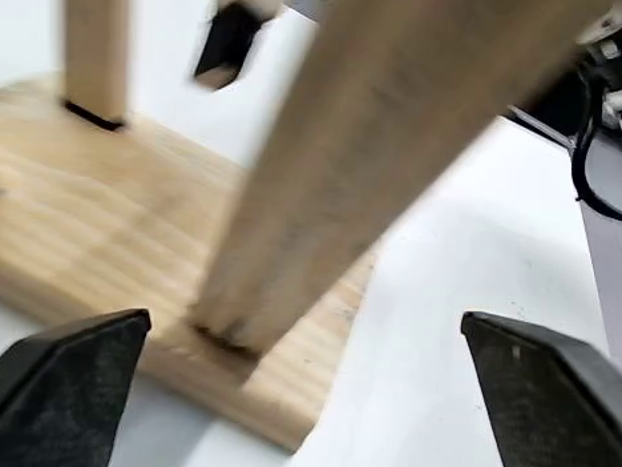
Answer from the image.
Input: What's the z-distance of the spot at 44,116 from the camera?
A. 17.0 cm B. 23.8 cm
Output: B.
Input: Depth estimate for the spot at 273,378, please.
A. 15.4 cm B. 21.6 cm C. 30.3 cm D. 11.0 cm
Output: A.
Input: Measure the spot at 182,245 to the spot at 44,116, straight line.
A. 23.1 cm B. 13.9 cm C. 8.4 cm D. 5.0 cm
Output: B.
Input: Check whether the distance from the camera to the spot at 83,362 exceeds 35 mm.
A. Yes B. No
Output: A.
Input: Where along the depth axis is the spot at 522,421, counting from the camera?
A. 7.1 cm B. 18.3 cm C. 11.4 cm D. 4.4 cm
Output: A.
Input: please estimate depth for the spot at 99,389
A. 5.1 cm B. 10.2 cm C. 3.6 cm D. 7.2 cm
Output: D.
